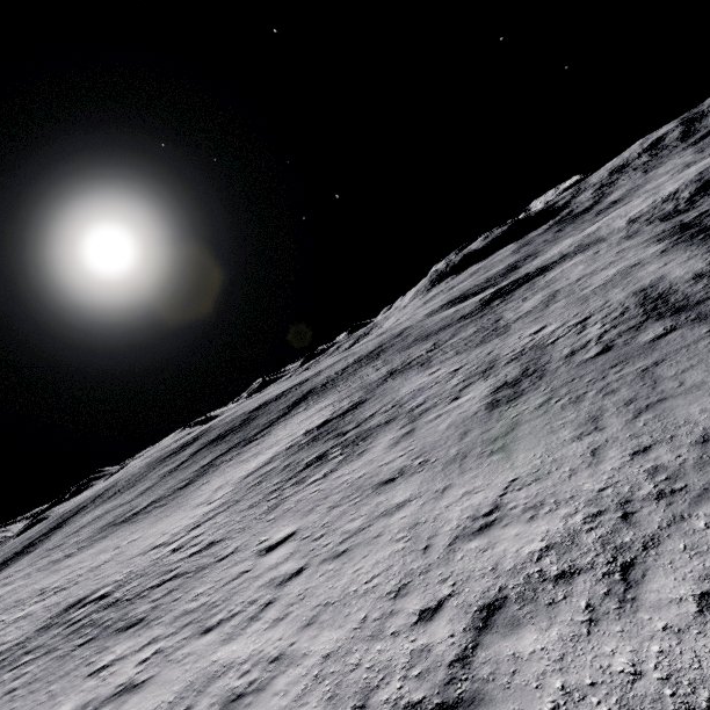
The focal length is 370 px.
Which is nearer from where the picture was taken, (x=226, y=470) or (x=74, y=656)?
(x=74, y=656)

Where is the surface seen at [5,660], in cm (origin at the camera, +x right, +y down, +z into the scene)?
(-1475, 1291, 1530)

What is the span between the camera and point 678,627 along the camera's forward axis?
15.2 ft

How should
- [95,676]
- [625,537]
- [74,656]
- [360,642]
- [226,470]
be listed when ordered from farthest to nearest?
[226,470] → [74,656] → [95,676] → [360,642] → [625,537]

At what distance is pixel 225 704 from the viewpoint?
682 centimetres

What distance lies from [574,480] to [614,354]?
845 cm

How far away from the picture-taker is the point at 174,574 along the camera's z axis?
15.6 metres

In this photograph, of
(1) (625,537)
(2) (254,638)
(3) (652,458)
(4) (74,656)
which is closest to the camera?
(1) (625,537)

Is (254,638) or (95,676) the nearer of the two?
(254,638)

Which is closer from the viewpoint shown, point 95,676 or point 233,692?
point 233,692

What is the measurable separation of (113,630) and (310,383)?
160 feet

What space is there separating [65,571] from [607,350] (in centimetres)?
3940

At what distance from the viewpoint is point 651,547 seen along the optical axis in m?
5.91

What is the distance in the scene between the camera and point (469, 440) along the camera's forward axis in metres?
13.9

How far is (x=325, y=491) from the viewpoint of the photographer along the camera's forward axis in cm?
1655

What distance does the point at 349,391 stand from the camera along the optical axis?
40.0 metres

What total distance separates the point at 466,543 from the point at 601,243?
48.2 metres

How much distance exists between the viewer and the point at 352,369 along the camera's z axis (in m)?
53.2

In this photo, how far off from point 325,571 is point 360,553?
1.05 metres

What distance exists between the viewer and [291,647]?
7566mm

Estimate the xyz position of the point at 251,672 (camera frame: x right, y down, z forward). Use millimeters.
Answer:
(-2101, 6423, 7395)

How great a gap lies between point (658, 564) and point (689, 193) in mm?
51960

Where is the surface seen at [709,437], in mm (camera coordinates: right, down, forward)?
(7318, 1732, 7750)
